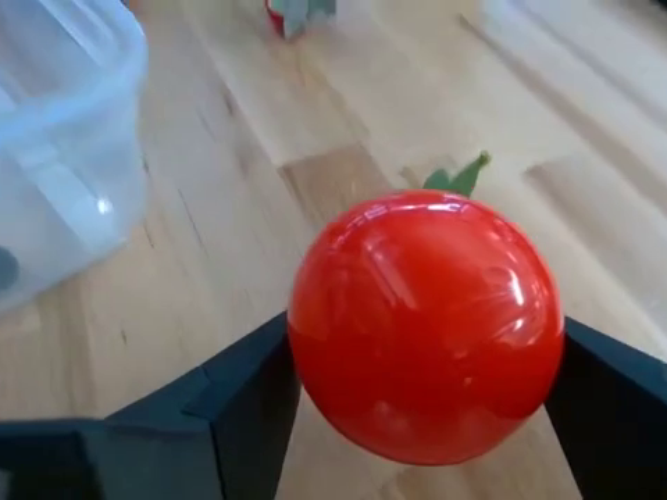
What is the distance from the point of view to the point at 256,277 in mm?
154

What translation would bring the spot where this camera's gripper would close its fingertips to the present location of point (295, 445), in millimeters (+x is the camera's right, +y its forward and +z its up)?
(-32, 17, -35)

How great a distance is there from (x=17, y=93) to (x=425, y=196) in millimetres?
194

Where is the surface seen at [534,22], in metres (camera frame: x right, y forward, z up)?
(0.116, 0.249, 0.132)

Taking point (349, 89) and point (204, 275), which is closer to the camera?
point (204, 275)

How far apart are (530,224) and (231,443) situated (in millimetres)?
142

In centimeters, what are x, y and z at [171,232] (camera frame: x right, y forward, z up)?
(-5.6, 16.3, 0.6)

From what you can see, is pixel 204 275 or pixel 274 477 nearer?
pixel 274 477

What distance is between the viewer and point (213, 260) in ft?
0.515

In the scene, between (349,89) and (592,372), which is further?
(349,89)

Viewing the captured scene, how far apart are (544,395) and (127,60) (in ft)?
0.365

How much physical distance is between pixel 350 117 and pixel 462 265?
140 mm

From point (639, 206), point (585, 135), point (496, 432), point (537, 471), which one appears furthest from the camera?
point (585, 135)

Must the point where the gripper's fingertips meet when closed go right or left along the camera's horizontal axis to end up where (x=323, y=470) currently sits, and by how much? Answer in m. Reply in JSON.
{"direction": "left", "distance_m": 0.024}

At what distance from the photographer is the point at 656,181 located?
18.4 centimetres

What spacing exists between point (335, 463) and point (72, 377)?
78mm

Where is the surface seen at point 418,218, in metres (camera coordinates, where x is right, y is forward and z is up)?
(0.015, 0.080, 0.006)

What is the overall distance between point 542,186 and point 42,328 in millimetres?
184

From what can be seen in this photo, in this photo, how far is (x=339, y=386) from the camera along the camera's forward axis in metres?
0.075

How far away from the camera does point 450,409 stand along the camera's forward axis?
71mm

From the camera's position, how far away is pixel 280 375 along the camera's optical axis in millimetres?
87

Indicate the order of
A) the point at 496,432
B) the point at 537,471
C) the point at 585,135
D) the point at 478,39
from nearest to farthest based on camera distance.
the point at 496,432 → the point at 537,471 → the point at 585,135 → the point at 478,39

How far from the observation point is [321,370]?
0.252 feet

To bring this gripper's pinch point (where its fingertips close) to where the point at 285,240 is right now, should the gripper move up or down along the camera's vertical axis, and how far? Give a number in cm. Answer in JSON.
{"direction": "up", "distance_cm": 2.2}

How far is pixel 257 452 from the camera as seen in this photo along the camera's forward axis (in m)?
0.078

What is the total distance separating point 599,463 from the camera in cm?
7.3

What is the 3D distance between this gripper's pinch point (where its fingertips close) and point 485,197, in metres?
0.088
